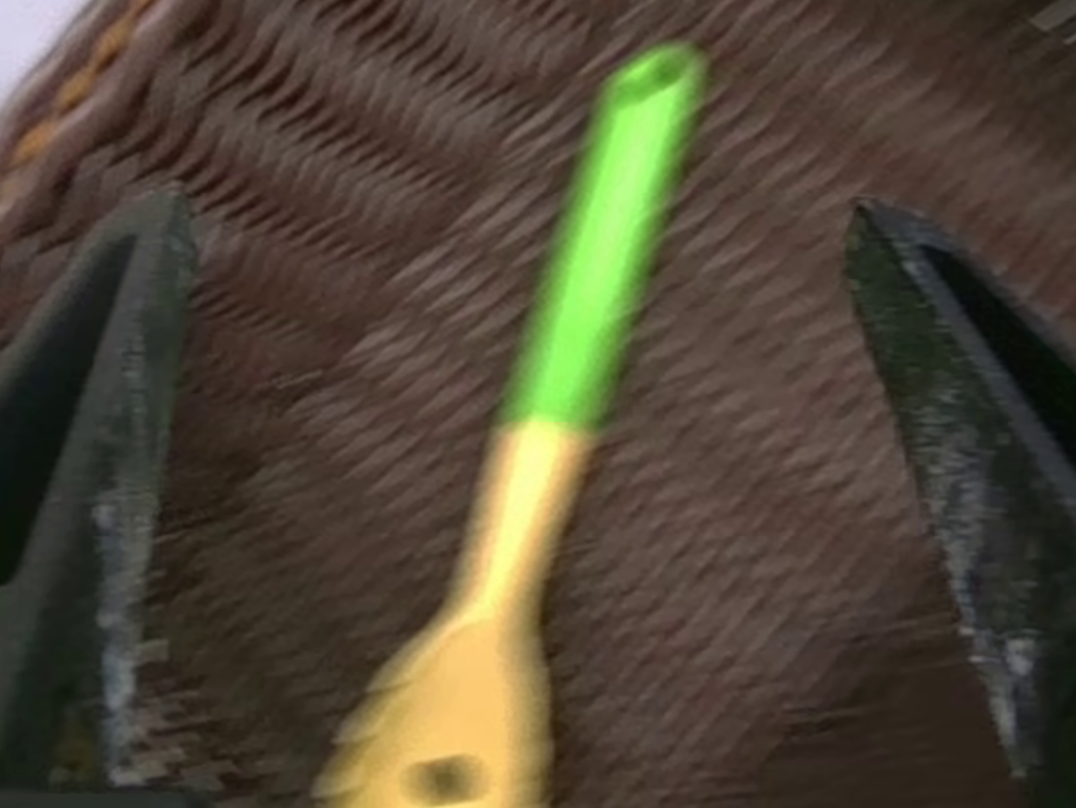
Question: What's the real length of the green handle at <599, 267>, longest dimension?
A) 53 mm
B) 84 mm
Answer: B

Question: need width of the green handle at <599, 267>
A) 9 mm
B) 19 mm
C) 40 mm
D) 82 mm
Answer: B

Question: the depth at the spatula at <431, 789>?
A) 113 mm
B) 232 mm
Answer: B

